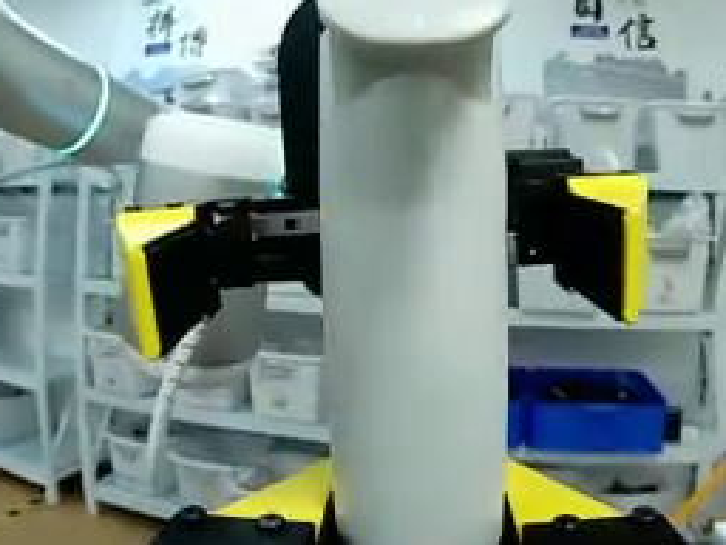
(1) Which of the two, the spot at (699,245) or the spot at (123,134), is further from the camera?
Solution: the spot at (699,245)
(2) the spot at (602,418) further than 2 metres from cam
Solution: no
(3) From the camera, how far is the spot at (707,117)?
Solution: about 1.57 metres
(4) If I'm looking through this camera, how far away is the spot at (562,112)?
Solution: about 1.73 metres
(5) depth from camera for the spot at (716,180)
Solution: about 1.57 metres
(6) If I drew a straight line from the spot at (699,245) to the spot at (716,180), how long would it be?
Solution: about 0.23 metres
